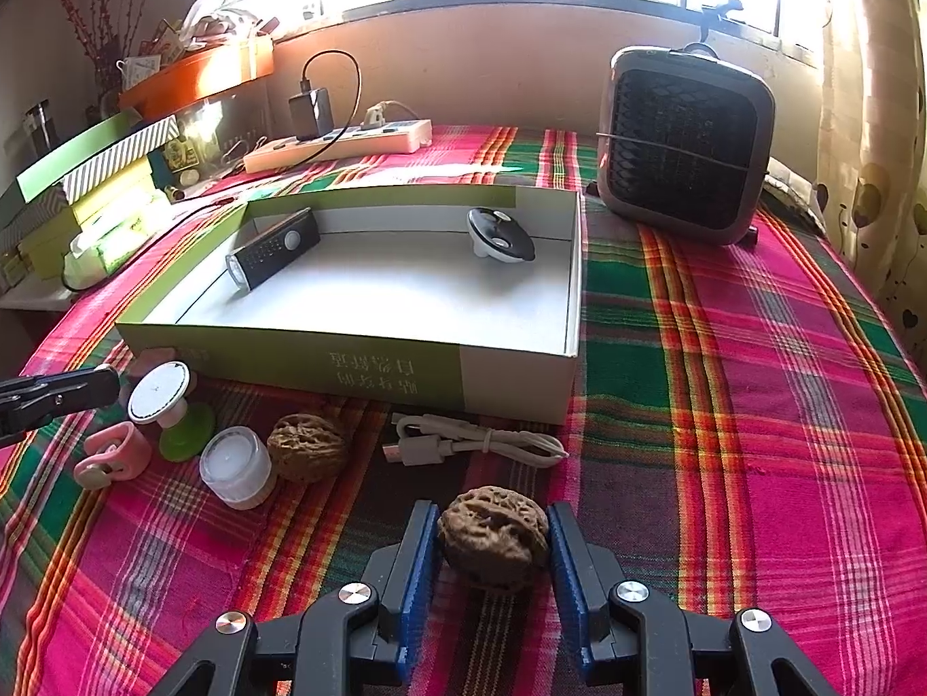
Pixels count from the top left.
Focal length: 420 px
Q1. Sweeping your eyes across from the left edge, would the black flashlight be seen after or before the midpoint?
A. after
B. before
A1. B

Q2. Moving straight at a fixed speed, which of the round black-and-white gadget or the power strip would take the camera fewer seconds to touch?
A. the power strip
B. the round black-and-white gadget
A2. B

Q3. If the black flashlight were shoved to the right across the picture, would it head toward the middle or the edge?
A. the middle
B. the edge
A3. A

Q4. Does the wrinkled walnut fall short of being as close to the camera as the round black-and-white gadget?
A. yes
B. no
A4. B

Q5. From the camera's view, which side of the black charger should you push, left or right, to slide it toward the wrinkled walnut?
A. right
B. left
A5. B

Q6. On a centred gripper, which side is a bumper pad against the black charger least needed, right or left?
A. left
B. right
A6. B

